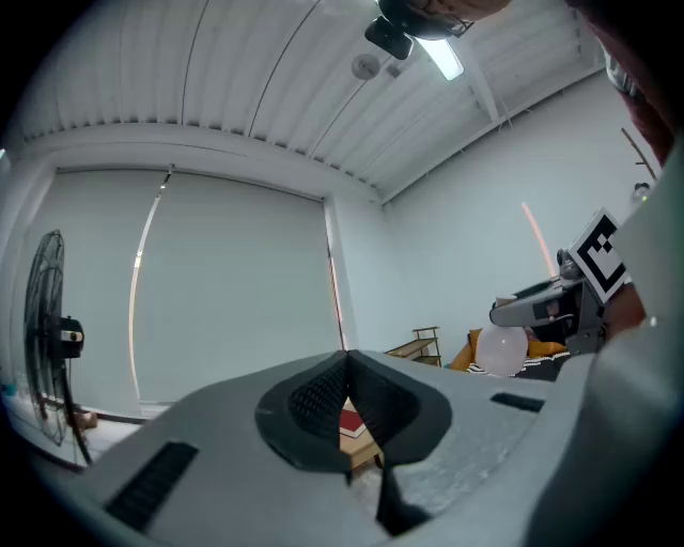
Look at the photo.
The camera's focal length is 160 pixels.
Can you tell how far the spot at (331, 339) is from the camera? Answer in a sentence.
The spot at (331, 339) appears at a camera distance of 1.501 m.
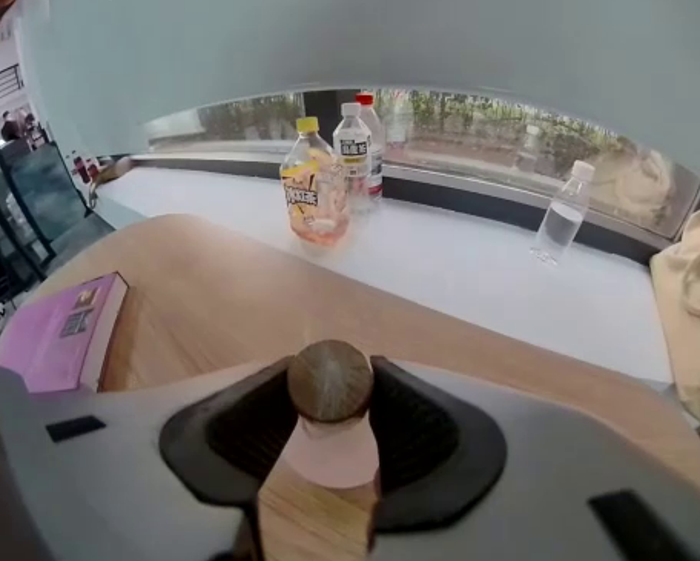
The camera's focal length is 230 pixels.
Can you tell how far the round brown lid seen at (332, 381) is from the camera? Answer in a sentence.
The round brown lid seen at (332, 381) appears at a camera distance of 0.100 m.
